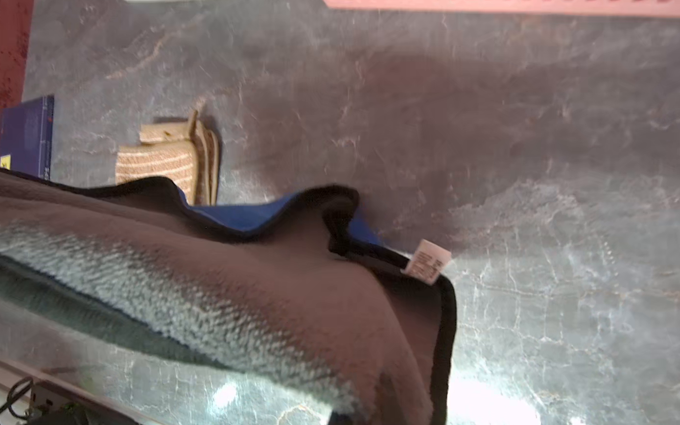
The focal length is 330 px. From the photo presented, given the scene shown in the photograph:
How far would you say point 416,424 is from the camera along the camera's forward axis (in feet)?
0.302

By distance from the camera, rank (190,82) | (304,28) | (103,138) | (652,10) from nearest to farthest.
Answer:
1. (652,10)
2. (304,28)
3. (190,82)
4. (103,138)

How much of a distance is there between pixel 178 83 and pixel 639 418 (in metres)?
0.555

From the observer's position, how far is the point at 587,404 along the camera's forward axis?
0.236 m

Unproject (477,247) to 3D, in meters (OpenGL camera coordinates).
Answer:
(0.119, -0.028, -0.276)

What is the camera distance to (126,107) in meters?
0.472

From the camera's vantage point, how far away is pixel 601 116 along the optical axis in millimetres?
244

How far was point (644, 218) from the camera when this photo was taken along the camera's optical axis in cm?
22.9

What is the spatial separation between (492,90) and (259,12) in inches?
10.99

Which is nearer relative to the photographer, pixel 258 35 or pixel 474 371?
pixel 474 371

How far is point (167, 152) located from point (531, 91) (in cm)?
38.9

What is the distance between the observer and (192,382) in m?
0.392

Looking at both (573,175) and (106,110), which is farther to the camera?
(106,110)

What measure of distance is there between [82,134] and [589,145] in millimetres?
629

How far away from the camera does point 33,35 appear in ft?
1.894

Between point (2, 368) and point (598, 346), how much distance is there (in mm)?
781

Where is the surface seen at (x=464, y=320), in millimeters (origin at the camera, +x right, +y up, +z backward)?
(107, -86, -276)

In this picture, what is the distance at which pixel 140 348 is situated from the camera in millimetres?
91

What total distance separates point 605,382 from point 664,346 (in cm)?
4.6

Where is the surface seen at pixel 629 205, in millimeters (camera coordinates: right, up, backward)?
(219, 5, -233)

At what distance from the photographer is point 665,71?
0.751 ft

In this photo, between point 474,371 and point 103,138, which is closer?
point 474,371

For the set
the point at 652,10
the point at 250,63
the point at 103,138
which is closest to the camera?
the point at 652,10
